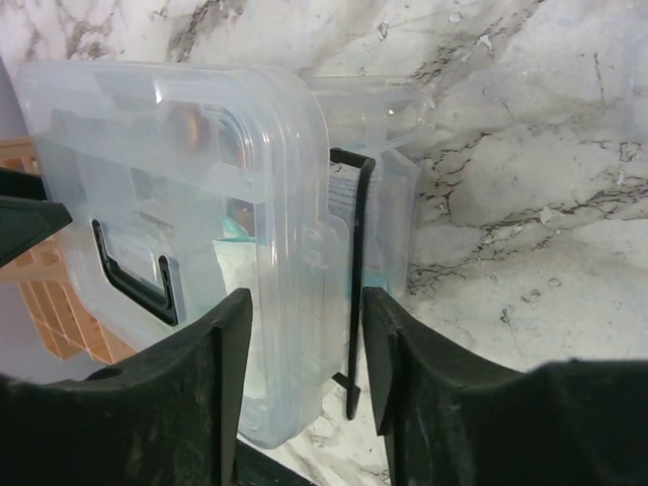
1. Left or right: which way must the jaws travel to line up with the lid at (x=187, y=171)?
left
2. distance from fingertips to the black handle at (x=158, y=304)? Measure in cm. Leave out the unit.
9.3
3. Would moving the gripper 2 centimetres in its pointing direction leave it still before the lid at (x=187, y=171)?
yes
